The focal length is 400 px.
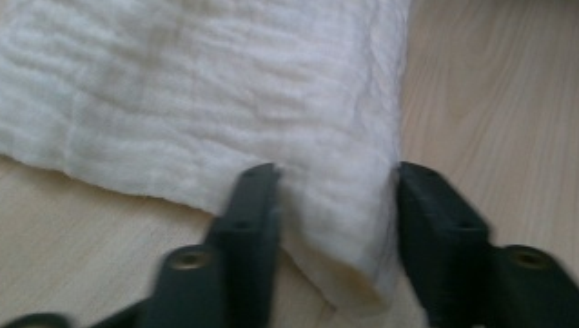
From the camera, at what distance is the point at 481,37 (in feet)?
0.692

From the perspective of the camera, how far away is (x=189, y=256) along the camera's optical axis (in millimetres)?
68

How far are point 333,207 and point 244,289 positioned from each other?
31 millimetres

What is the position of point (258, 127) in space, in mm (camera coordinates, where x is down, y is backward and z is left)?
(-10, -106, 8)

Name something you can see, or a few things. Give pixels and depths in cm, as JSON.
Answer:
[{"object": "cloth", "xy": [187, 89], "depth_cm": 11.6}]

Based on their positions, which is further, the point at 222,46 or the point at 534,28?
the point at 534,28

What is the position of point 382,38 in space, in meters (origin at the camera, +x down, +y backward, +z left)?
(-0.048, -0.151, -0.036)

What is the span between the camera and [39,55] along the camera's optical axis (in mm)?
120

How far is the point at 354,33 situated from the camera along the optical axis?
5.09 inches

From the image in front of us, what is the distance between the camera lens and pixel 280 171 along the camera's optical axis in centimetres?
9.8

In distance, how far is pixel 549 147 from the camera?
6.85 inches

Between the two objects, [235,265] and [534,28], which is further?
[534,28]

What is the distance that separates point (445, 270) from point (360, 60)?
0.243 ft

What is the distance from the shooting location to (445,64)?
193 mm

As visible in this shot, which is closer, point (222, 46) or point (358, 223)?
point (358, 223)

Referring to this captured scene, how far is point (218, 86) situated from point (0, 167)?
0.075m

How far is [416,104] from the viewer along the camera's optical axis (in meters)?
0.174

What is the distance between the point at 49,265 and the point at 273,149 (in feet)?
0.237
